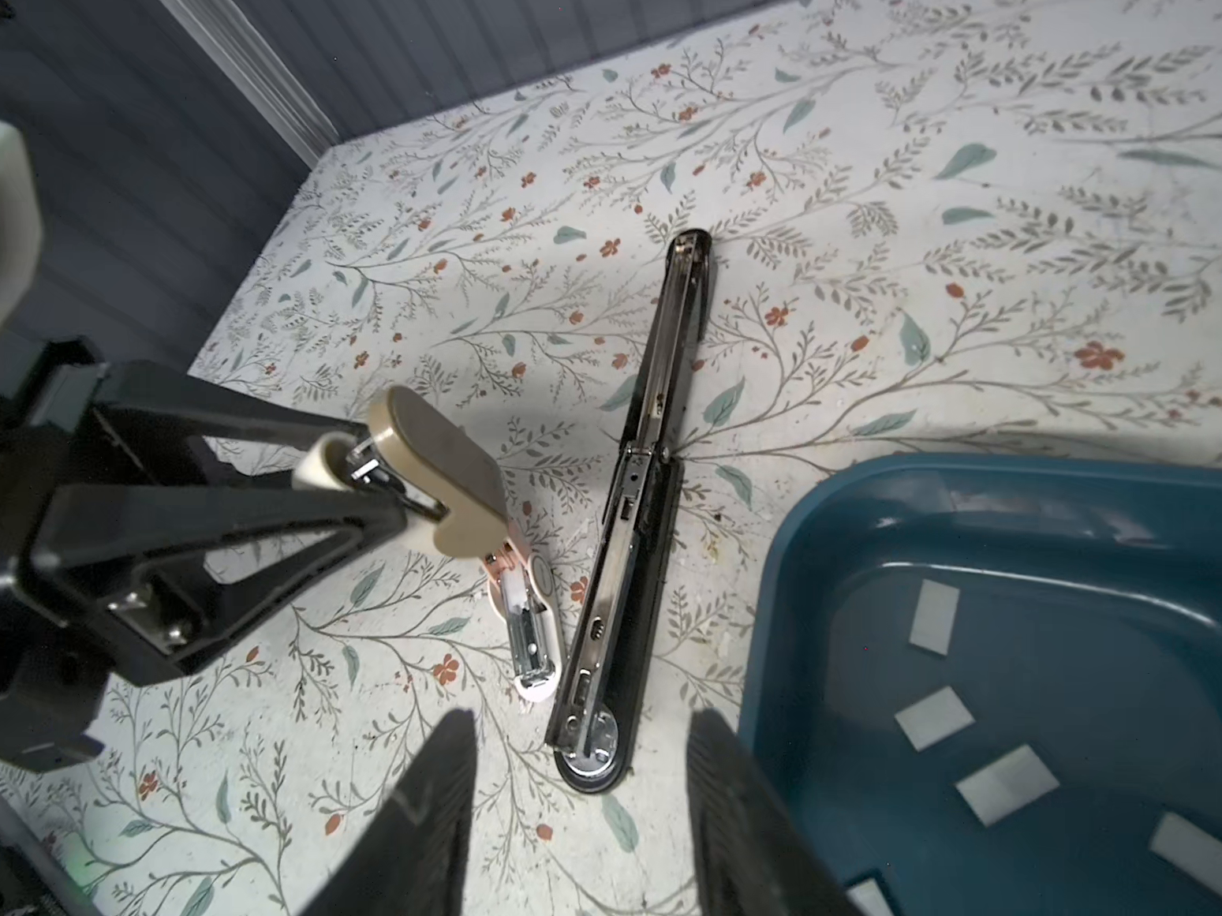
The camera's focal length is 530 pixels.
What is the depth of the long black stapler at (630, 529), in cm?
26.8
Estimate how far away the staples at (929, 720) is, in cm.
18.8
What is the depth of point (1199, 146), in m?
0.25
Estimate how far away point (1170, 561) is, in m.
0.17
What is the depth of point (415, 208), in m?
0.55
